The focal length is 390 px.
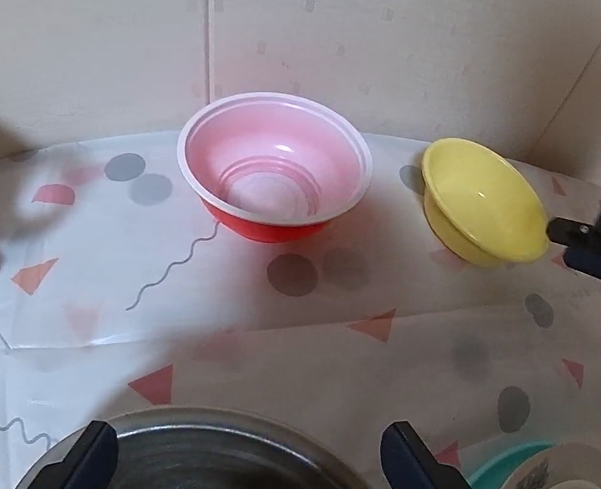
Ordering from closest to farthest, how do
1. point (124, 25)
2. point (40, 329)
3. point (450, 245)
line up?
point (40, 329) → point (124, 25) → point (450, 245)

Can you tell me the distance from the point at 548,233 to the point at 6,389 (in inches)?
14.01

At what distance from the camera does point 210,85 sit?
26.9cm

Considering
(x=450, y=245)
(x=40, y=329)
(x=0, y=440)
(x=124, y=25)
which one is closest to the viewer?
(x=0, y=440)

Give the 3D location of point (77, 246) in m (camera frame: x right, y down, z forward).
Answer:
(-0.140, -0.003, 0.213)

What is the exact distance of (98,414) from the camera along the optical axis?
160mm

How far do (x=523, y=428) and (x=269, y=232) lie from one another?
0.668 ft

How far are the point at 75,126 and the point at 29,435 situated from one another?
22.9 centimetres

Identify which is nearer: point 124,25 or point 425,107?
point 124,25

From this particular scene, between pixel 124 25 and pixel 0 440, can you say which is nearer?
pixel 0 440

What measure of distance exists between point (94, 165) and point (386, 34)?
9.56 inches

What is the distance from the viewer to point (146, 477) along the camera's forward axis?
5.27 inches

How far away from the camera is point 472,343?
225mm

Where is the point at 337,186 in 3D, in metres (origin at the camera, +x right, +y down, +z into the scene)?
(0.024, -0.038, 0.245)

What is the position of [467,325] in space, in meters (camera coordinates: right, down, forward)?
(0.112, 0.048, 0.233)

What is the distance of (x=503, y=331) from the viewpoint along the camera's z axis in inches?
9.28

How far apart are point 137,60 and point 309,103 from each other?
0.12 metres

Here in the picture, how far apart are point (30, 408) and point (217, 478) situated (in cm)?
11.0

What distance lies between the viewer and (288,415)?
0.18 meters

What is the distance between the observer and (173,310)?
0.20 metres

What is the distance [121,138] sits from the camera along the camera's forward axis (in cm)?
27.6

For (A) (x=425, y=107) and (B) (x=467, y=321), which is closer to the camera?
(B) (x=467, y=321)

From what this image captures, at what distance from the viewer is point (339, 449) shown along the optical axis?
0.17 m
